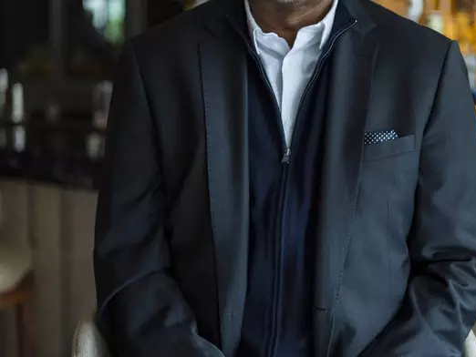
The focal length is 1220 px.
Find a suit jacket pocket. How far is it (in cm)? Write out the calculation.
Position in the image: (388, 148)
Endpoints: (363, 156), (413, 141)
Apparent size = sqrt((413 - 363)^2 + (156 - 141)^2) = 52 px
Real size: about 8.6 cm
Distance from the camera = focal length * real size / apparent size = 1220 * 8.6 / 52 = 201.8 cm
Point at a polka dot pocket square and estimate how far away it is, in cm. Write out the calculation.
Position in the image: (379, 137)
Endpoints: (363, 140), (397, 134)
Apparent size = sqrt((397 - 363)^2 + (140 - 134)^2) = 35 px
Real size: about 5.7 cm
Distance from the camera = focal length * real size / apparent size = 1220 * 5.7 / 35 = 198.7 cm
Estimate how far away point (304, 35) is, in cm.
207.2
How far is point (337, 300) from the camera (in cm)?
200.9
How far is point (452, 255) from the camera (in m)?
2.046
